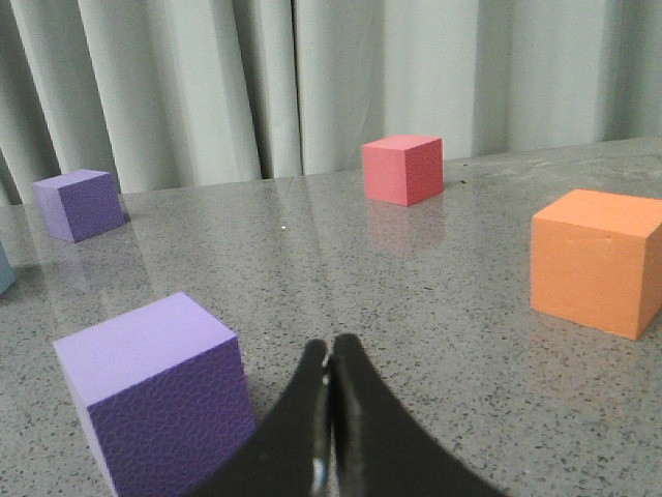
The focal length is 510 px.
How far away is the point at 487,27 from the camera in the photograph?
2.109ft

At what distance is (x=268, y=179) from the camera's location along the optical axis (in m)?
0.698

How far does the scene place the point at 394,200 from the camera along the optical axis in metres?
0.537

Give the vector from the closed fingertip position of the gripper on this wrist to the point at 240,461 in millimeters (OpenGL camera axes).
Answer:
(-15, 1, 46)

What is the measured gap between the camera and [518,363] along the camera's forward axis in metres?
0.270

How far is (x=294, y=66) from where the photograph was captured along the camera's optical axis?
2.171ft

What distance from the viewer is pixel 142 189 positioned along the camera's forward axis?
0.713 meters

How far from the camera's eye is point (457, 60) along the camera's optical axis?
65.0cm

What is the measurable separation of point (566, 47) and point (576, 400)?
1.827 feet

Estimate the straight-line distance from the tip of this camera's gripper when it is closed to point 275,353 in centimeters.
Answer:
19.5

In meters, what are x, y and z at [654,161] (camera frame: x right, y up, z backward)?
(0.369, 0.085, -0.581)

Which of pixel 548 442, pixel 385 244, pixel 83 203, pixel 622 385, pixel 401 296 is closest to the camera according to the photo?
pixel 548 442

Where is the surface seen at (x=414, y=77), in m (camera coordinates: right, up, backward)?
(0.115, 0.211, -0.678)

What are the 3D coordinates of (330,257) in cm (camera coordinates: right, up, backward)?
(0.2, -1.7, -42.8)

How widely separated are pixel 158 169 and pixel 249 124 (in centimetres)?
14.6

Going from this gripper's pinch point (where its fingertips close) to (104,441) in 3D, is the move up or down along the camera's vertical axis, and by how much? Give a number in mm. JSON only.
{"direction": "down", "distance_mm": 43}

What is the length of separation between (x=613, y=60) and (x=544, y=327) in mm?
510

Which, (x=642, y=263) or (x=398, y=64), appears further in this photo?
(x=398, y=64)

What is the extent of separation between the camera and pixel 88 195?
1.762 ft

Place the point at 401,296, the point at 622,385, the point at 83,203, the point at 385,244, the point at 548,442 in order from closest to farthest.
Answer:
the point at 548,442 → the point at 622,385 → the point at 401,296 → the point at 385,244 → the point at 83,203

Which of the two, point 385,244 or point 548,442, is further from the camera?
point 385,244

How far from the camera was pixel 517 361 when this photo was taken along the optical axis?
0.892ft

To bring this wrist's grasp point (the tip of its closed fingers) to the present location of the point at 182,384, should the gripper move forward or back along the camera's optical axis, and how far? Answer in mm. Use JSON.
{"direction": "forward", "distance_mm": 85}

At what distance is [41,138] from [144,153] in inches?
6.06

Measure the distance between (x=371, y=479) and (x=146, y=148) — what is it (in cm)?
70.3

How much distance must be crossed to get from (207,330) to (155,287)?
8.33 inches

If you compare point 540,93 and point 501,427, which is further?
point 540,93
